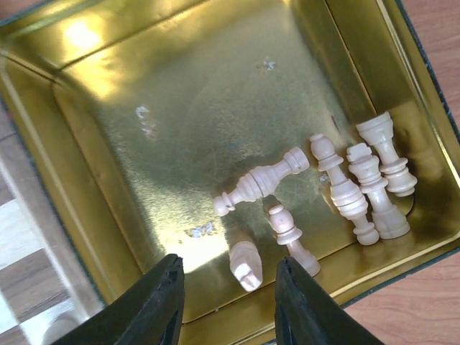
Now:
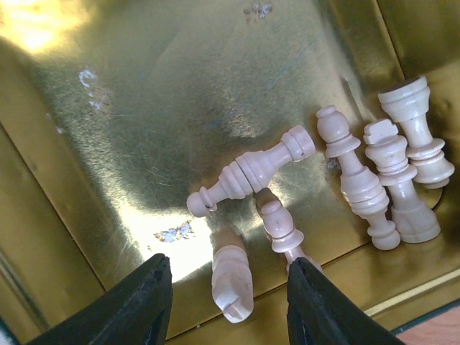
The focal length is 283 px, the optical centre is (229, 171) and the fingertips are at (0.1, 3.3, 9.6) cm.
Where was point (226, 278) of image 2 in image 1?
[242, 257]
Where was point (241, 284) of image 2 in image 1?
[253, 263]
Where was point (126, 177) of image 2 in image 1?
[166, 185]
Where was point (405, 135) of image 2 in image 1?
[378, 155]
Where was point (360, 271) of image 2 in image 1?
[348, 261]
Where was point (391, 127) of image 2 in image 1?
[366, 149]
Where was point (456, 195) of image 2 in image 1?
[424, 202]
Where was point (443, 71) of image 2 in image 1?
[400, 108]
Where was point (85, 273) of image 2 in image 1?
[130, 259]
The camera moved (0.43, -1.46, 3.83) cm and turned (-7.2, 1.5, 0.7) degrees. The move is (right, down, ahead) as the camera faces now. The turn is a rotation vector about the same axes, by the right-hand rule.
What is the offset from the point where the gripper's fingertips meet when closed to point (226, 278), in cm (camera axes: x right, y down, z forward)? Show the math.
In image 1: (242, 257)
Lens distortion: small
Without the rotation = (242, 257) rotated by (7.2, -1.5, -0.7) degrees = (235, 219)
Parallax in y = 219 - 278 = -59 px
Pixels from centre = 219 - 171 = 48 px
Depth = (focal length * move down - pixels from centre * move ahead) / parallax = (283 * (-1.46) - 48 * 3.83) / (-59) = (-413.18 - 183.84) / (-59) = -597.02 / (-59) = 10.1 cm
Right of the camera = (x - centre x) * depth / focal length = (226 - 229) * 10.1 / 283 = -0.1 cm
Down from the camera = (y - centre y) * depth / focal length = (278 - 171) * 10.1 / 283 = 3.8 cm
Offset = (right, down, depth) - fingertips = (-0.1, 3.8, 10.1) - (0.1, 3.3, 9.6) = (-0.2, 0.5, 0.5) cm
Between the fingers? yes
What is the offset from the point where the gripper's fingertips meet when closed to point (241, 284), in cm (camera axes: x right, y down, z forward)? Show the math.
In image 1: (253, 263)
Lens distortion: small
Without the rotation = (253, 263) rotated by (7.2, -1.5, -0.7) degrees = (246, 225)
Parallax in y = 225 - 284 = -59 px
Pixels from centre = 225 - 171 = 54 px
Depth = (focal length * move down - pixels from centre * move ahead) / parallax = (283 * (-1.46) - 54 * 3.83) / (-59) = (-413.18 - 206.82) / (-59) = -620 / (-59) = 10.5 cm
Right of the camera = (x - centre x) * depth / focal length = (241 - 229) * 10.5 / 283 = 0.4 cm
Down from the camera = (y - centre y) * depth / focal length = (284 - 171) * 10.5 / 283 = 4.2 cm
Offset = (right, down, depth) - fingertips = (0.4, 4.2, 10.5) - (0.1, 3.3, 9.6) = (0.3, 0.9, 0.9) cm
Between the fingers? maybe
